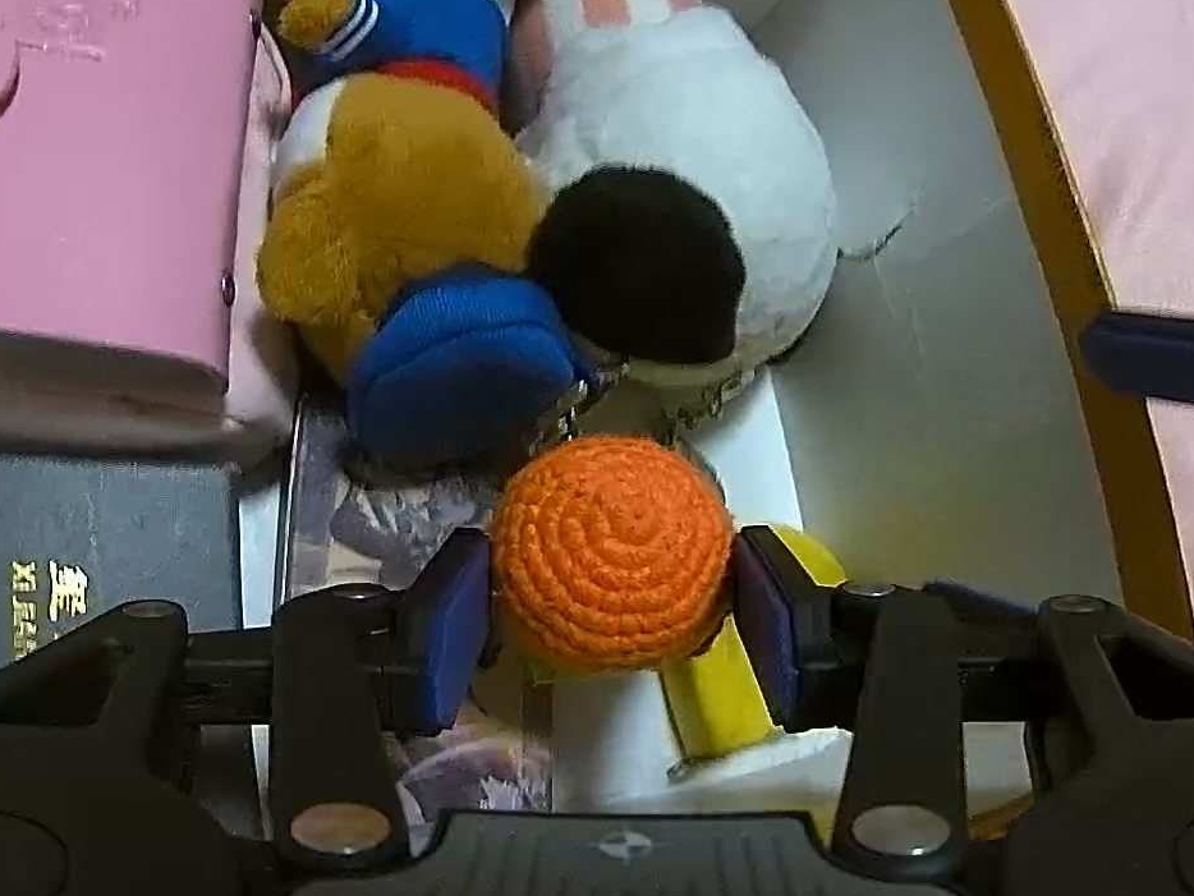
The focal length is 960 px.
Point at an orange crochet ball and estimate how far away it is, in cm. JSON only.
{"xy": [611, 551], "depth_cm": 13.7}
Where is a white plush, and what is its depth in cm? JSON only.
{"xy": [685, 110], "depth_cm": 19.1}
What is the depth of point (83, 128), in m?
0.149
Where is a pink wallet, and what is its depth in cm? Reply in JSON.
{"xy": [59, 136], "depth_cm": 14.6}
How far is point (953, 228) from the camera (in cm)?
21.3
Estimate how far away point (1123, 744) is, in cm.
6.3
